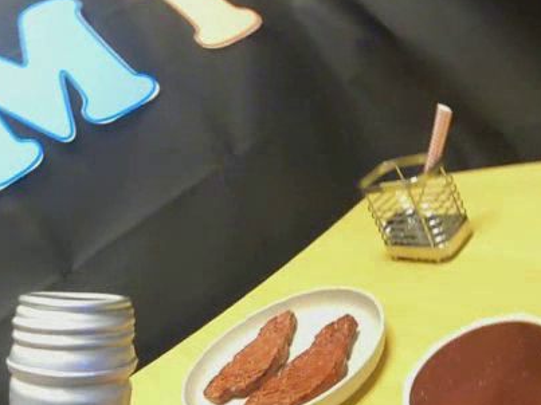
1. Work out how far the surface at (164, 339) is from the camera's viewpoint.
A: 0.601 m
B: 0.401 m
A: 0.601 m
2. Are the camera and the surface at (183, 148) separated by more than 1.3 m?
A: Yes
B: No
B: No
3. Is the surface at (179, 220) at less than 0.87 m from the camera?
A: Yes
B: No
A: Yes
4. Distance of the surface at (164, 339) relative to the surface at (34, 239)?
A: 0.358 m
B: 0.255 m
B: 0.255 m
